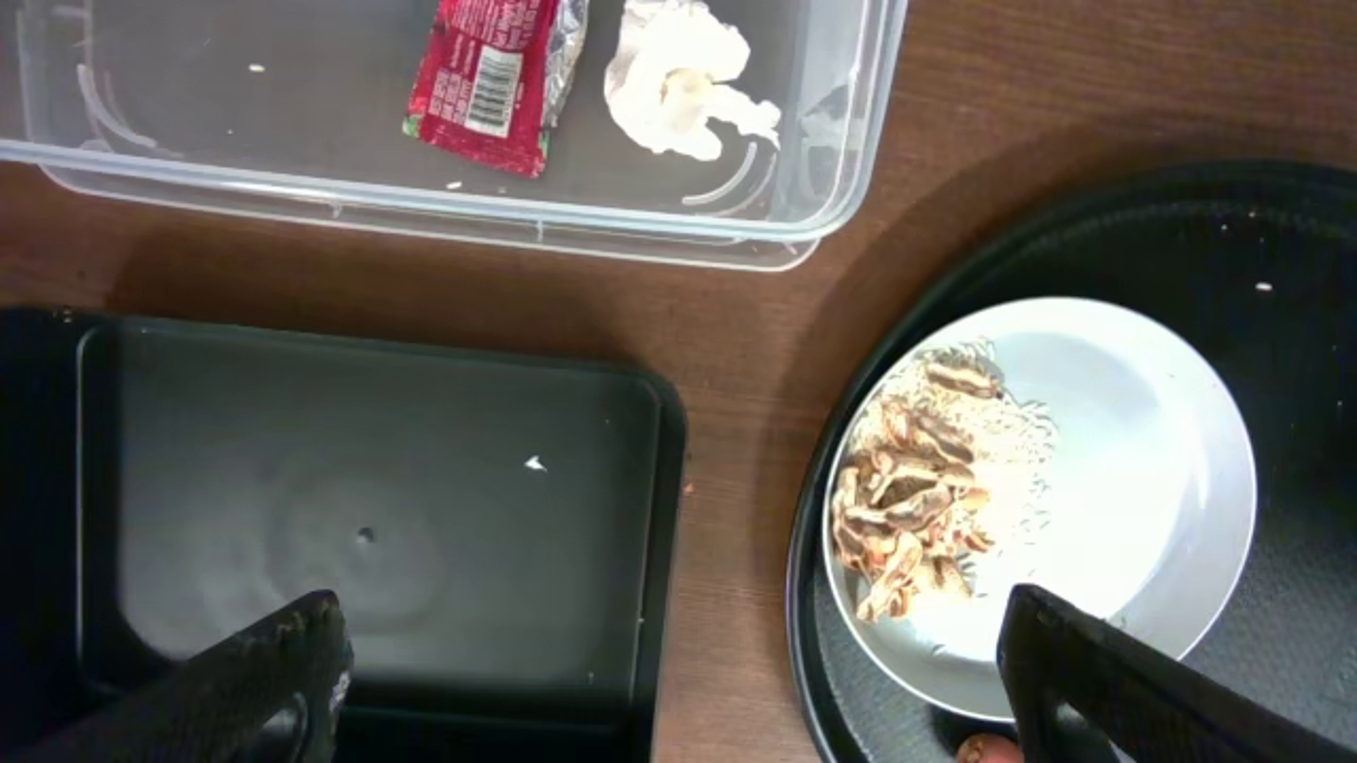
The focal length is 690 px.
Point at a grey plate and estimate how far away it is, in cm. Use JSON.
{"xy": [1122, 488], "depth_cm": 30.7}
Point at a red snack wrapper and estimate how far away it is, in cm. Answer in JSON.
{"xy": [492, 62], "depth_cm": 26.2}
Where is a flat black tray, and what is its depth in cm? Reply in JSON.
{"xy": [382, 509], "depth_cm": 30.1}
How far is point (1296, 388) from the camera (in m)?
0.306
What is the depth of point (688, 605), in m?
0.313
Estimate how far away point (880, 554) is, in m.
0.286
